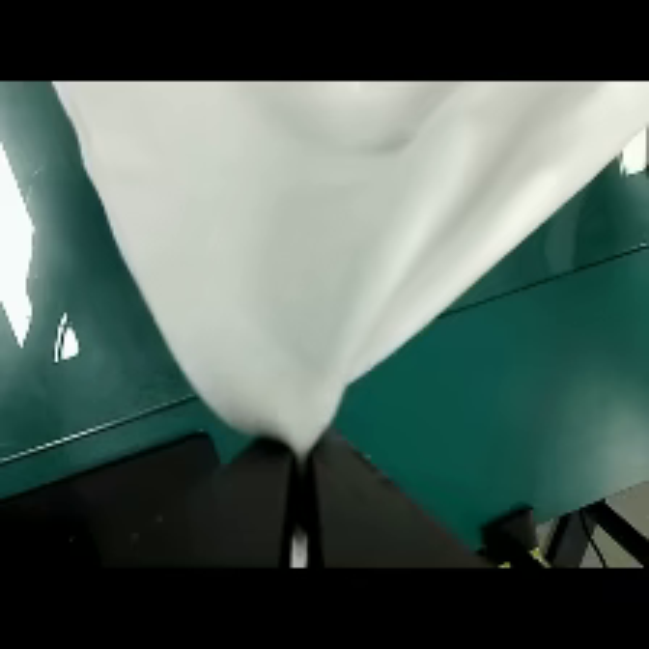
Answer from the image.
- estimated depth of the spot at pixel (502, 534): 47.9 centimetres
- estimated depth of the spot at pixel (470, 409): 44.8 centimetres
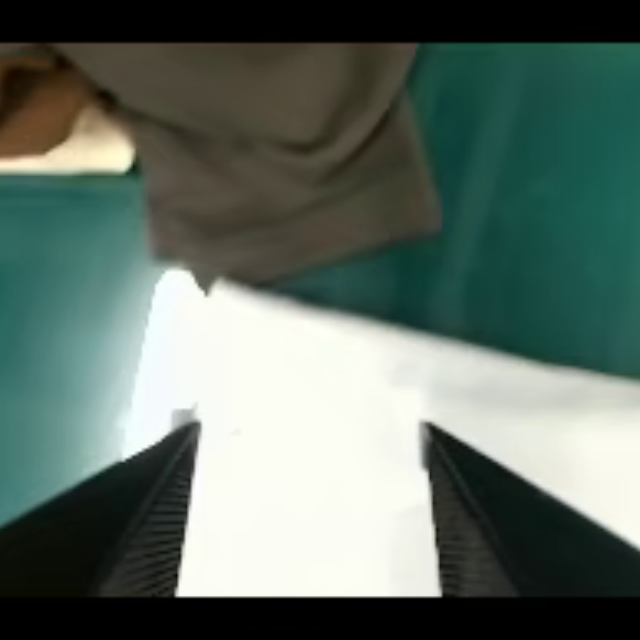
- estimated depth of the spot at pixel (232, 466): 26.9 centimetres
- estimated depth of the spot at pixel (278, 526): 26.7 centimetres
